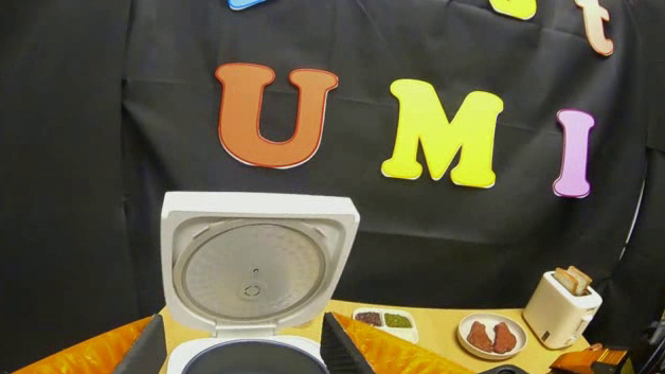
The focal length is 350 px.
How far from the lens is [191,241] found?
1.097 ft

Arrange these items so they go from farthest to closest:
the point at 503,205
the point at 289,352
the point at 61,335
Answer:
1. the point at 503,205
2. the point at 61,335
3. the point at 289,352

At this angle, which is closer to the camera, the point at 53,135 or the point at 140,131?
the point at 53,135

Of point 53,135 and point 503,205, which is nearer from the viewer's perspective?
point 53,135

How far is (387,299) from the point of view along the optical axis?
3.030 feet

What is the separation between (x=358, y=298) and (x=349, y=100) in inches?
23.97

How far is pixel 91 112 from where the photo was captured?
0.646m

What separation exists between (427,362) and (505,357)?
68.5cm

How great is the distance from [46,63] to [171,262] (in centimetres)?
60.5

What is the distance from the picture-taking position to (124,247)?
0.825 m

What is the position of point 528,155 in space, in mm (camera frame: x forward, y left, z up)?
(872, -587, 94)

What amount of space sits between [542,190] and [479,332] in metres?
0.500

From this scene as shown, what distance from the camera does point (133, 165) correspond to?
0.802 metres

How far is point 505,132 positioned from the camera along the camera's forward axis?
0.855m

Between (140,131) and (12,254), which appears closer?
(12,254)

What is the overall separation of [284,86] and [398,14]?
38.5 cm

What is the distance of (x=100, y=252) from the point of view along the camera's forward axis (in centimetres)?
73.4

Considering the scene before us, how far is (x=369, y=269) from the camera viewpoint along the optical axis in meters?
0.902

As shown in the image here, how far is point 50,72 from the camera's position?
1.648 ft

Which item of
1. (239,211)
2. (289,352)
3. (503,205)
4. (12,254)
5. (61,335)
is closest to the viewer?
(239,211)

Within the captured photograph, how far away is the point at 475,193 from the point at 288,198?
27.15 inches

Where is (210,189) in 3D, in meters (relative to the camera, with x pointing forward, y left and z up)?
(0.846, 0.319, -0.008)

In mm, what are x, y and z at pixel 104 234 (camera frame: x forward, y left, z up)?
(744, 598, -155)
